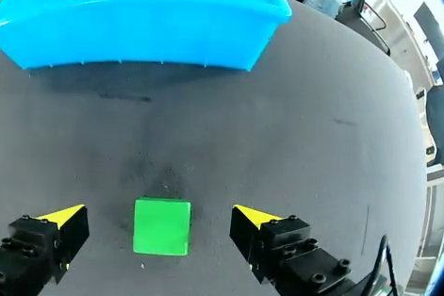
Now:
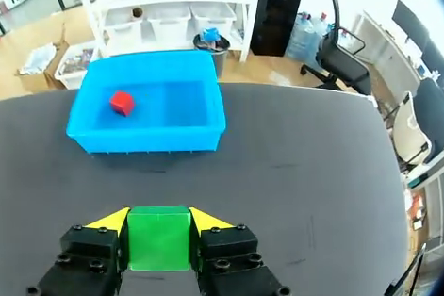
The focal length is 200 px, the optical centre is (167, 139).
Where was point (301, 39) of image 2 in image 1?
[318, 0]
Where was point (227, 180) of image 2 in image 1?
[271, 129]
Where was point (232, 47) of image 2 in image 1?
out of view
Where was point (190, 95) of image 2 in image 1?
out of view
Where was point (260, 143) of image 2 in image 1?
[316, 77]
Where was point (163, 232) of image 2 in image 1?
moved
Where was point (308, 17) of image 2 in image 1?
out of view
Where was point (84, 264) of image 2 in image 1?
on the gripper
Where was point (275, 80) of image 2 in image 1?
hidden
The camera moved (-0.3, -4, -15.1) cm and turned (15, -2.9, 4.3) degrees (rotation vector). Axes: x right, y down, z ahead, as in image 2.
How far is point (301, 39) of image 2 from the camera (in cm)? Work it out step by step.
In image 1: (318, 0)
Lens distortion: too large to triangulate
Estimated depth ~ 125.9 cm
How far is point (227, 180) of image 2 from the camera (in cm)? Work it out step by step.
In image 1: (271, 129)
Lens distortion: too large to triangulate
Estimated depth ~ 28.3 cm
